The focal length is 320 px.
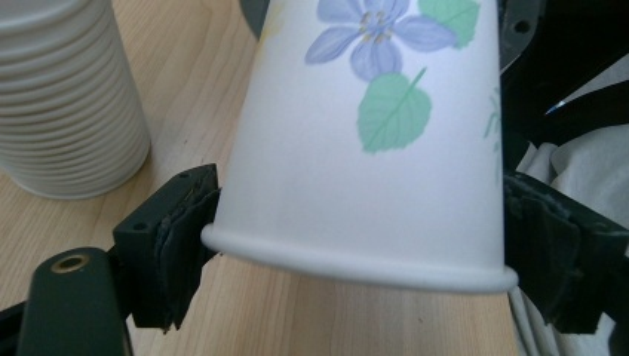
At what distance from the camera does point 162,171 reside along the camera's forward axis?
0.622 feet

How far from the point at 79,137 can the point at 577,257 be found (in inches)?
6.80

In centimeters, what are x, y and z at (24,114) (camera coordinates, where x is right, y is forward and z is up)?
(-10.5, 11.6, 2.3)

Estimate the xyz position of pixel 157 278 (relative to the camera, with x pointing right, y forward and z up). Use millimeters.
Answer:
(-31, 65, -20)

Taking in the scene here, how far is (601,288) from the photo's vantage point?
0.206 feet

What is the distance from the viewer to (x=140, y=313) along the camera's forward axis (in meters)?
0.070

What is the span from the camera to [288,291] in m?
0.172

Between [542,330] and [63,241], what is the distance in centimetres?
28.0

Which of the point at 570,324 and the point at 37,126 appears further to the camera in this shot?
the point at 37,126

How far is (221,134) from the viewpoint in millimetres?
213

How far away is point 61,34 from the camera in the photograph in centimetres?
10.4

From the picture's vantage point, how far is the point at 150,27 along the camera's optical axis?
9.73 inches

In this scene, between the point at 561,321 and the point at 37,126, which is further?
the point at 37,126

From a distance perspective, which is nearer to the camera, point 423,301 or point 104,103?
point 104,103

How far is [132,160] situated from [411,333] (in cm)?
18.1

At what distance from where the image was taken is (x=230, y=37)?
0.262 m

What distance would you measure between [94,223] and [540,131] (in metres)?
0.372

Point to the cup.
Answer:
(371,140)
